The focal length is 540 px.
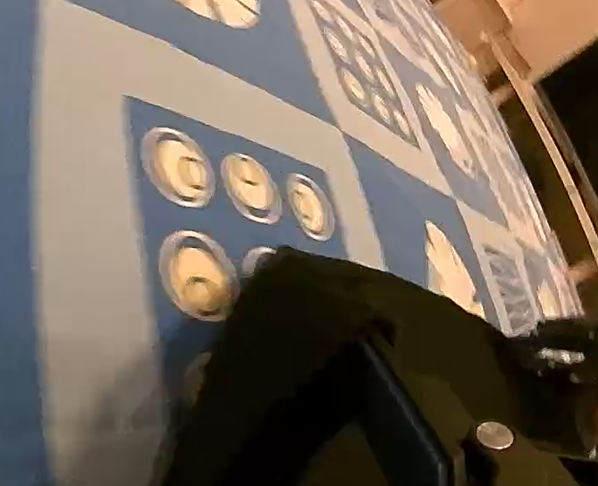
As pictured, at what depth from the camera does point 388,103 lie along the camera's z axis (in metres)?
0.491

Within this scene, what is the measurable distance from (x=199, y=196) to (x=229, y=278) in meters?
0.035

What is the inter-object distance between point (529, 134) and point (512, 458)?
2286 mm

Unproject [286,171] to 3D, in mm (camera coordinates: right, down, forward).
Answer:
(-6, -36, 271)

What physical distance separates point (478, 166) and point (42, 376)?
685 mm

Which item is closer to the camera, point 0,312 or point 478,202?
point 0,312

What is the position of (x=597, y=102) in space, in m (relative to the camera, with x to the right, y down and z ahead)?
(1.288, -0.521, 1.935)

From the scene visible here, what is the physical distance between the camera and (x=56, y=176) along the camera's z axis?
6.06 inches

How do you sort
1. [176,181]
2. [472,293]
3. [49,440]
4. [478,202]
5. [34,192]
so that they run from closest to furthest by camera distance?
[49,440], [34,192], [176,181], [472,293], [478,202]

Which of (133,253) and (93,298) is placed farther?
(133,253)

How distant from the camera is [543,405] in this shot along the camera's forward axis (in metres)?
0.405

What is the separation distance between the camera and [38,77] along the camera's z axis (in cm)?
16.4

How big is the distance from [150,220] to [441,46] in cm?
103.6

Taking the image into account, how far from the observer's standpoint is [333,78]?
1.304ft

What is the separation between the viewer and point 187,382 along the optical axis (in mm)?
164

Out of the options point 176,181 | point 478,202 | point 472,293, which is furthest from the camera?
point 478,202

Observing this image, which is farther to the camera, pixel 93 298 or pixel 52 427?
pixel 93 298

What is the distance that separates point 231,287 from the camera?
20.0cm

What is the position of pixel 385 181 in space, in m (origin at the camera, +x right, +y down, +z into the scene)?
(0.063, -0.043, 0.380)

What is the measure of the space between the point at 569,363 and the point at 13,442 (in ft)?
1.444

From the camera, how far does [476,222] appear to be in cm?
55.5

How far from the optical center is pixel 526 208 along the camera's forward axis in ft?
3.069

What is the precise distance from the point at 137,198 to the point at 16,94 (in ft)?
0.183
